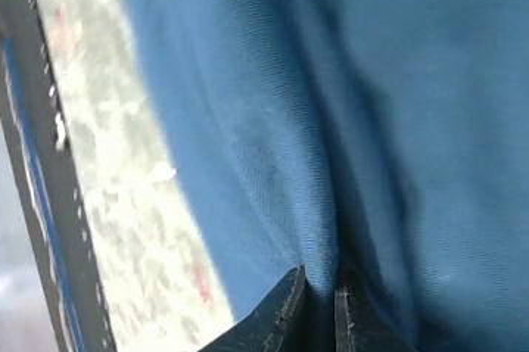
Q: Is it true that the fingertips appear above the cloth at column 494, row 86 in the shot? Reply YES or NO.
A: NO
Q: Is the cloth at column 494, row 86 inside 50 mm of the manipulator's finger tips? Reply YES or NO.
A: NO
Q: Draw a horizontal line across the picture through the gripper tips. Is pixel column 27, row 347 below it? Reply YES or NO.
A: YES
